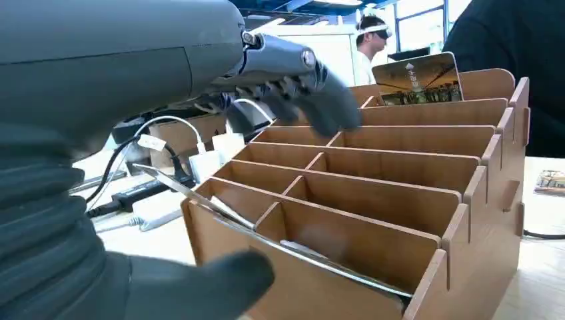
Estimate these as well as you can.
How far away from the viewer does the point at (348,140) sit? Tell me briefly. Somewhere near 20.2 centimetres.
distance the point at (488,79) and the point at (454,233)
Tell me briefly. 11.7 centimetres or so.
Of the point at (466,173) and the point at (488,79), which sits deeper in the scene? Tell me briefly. The point at (488,79) is the more distant one.
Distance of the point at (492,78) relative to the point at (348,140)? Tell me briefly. Around 9.3 centimetres.
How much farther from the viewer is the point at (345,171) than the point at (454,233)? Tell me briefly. About 8.0 centimetres further away.
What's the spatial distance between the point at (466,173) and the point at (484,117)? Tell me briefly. It comes to 4.6 centimetres.
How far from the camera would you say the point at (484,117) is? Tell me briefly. 15.6 centimetres, roughly.
